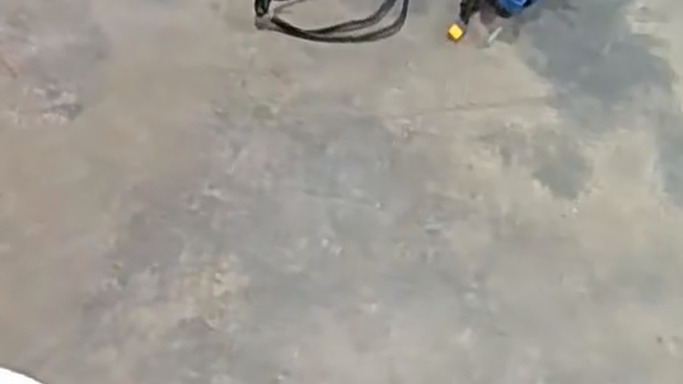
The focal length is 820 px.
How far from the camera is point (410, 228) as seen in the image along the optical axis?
3.070 feet

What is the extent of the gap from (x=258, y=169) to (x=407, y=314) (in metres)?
0.239

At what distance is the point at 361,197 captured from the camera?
947mm

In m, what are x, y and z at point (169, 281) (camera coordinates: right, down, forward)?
(-0.181, 0.093, 0.912)

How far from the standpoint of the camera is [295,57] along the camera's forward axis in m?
1.028

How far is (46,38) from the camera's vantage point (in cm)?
103.5

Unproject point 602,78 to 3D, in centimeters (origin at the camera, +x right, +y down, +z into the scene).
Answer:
(33.5, -14.6, 102.0)

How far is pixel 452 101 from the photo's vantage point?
0.993 m

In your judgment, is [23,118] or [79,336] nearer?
[79,336]

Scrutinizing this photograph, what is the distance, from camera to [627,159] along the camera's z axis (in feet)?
3.202

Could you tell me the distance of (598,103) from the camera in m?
1.007

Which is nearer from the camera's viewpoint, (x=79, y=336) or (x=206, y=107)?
(x=79, y=336)

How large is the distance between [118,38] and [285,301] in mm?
396

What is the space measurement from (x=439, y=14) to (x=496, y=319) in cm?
39.6

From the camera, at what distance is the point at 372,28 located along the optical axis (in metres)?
1.041

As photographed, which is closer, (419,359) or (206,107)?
(419,359)

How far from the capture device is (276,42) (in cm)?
103.5

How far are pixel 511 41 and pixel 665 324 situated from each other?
1.289ft

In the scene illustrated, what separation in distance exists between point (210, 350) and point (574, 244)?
16.45 inches

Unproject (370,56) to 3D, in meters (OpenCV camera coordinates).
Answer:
(0.039, -0.172, 1.027)

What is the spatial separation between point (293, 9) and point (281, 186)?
0.778ft
